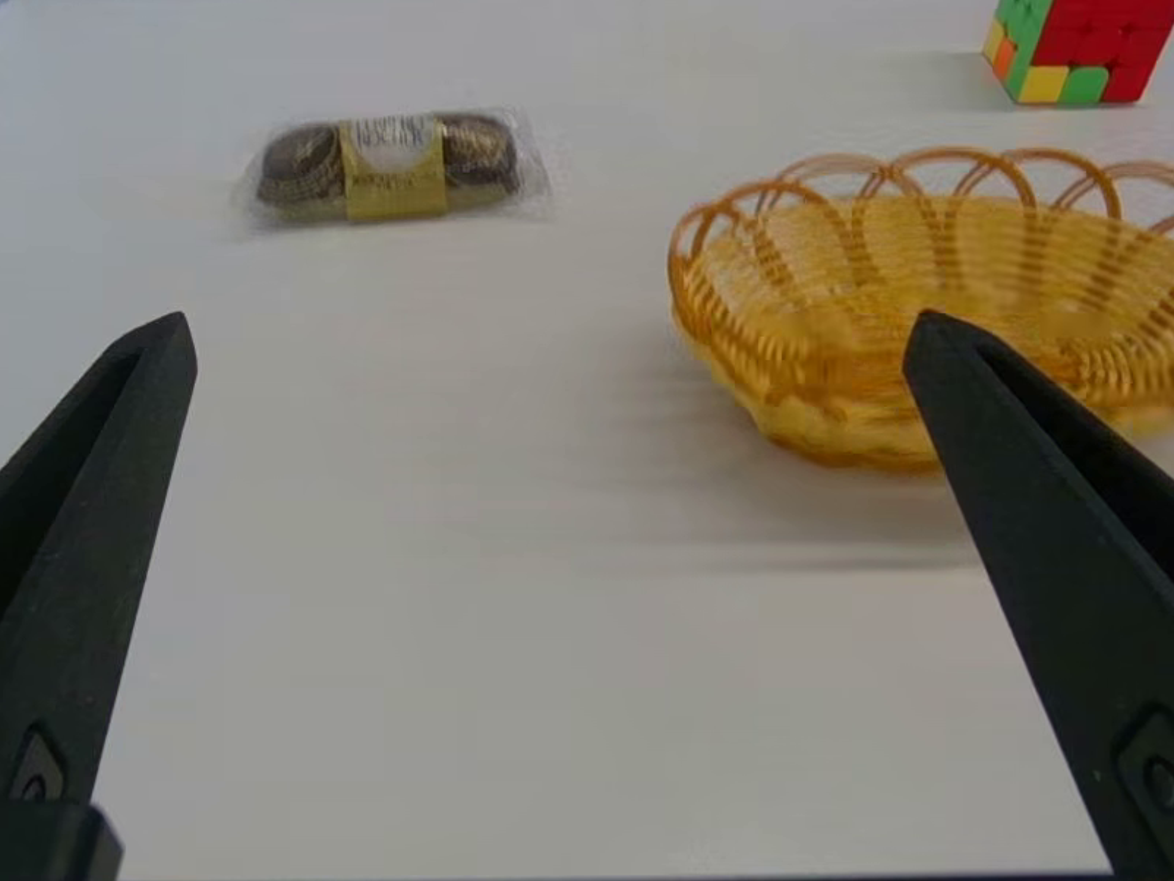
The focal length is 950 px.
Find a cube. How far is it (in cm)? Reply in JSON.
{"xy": [1085, 18], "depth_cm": 41.1}
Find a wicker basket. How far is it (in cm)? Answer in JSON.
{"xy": [858, 242], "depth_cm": 32.1}
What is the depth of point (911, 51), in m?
0.486
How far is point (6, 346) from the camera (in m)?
0.356
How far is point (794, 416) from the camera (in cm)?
27.0
